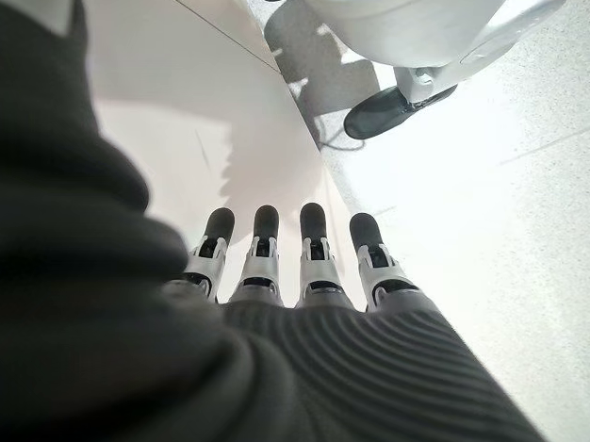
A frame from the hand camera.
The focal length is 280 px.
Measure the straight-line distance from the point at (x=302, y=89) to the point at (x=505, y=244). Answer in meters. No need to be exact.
0.45

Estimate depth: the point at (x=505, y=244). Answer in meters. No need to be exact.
0.52

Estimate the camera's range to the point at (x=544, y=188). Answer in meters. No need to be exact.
0.49

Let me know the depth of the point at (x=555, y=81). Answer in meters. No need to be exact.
0.45

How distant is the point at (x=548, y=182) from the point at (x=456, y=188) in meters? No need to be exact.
0.13

